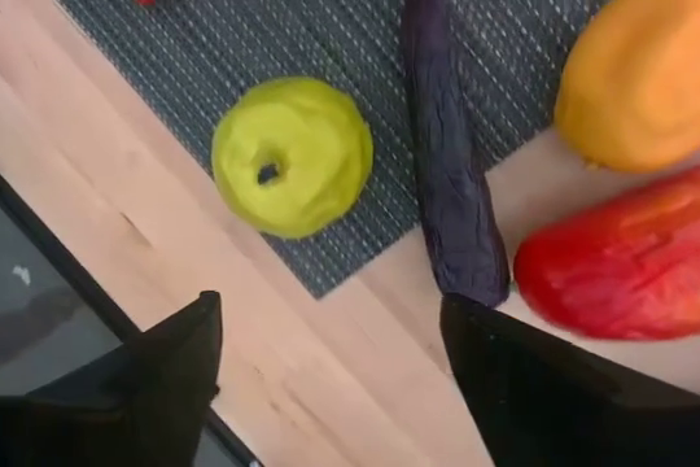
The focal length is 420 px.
[request] Project the fingertip-to-orange-yellow fruit vector onto the approach axis: how long is it?
[reply] 5.4 cm.
[request] I want to know the distance between the gripper fingertips and the red pepper.
[reply] 12.8 cm.
[request] fingertips to the green apple, full move in tool frame pls
[reply] 1.3 cm to the left / 2.7 cm up / 7.0 cm forward.
[request] The gripper needs to line up with the orange-yellow fruit; what side-to-side move does that take?
[reply] 10.8 cm to the right.
